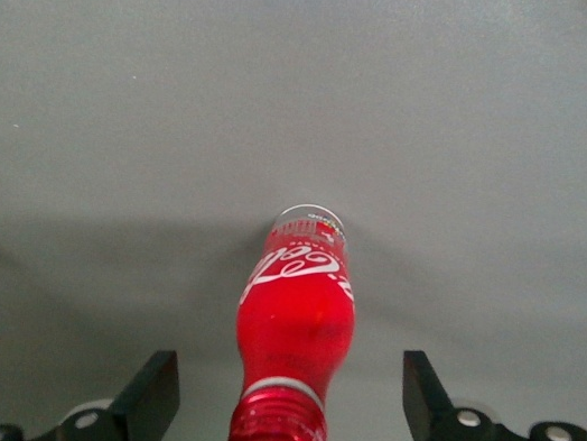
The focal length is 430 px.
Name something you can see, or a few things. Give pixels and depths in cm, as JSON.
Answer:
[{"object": "coke bottle", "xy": [292, 332], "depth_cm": 15.5}]

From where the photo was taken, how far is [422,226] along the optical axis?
11.22 inches

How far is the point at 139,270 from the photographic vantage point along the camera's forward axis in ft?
1.00

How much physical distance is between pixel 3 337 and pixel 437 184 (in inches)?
12.96

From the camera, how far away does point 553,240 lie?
283 mm

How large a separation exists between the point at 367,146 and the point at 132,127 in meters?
0.15

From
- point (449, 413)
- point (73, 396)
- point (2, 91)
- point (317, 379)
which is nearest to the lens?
point (449, 413)

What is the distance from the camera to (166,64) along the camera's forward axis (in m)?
0.27

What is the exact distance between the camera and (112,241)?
300 mm

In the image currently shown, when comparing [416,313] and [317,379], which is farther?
[416,313]

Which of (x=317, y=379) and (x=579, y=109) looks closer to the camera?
(x=317, y=379)

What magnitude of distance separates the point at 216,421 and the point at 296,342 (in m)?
0.22

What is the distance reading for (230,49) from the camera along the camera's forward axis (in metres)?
0.26

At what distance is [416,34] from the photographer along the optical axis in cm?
25.3

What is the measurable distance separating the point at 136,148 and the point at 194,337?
0.455 ft

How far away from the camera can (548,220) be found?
0.916 feet

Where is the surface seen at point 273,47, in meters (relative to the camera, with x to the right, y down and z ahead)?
(-0.012, -0.104, 0.260)

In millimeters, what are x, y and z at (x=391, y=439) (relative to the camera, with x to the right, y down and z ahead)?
(76, 170, 333)
